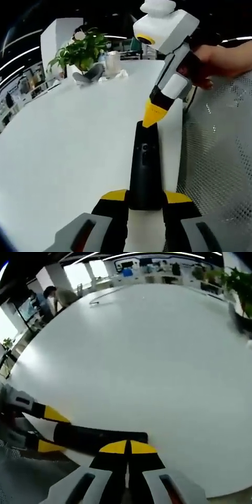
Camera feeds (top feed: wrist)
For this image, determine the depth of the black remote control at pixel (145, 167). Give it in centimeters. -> 12.6 cm.
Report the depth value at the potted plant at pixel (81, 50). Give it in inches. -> 17.9 in.
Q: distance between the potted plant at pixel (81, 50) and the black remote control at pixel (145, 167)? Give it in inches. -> 24.5 in.
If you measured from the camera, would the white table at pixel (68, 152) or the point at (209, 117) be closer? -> The point at (209, 117).
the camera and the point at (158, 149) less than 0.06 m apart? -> No.
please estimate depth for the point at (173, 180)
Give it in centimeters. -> 12.1 cm.
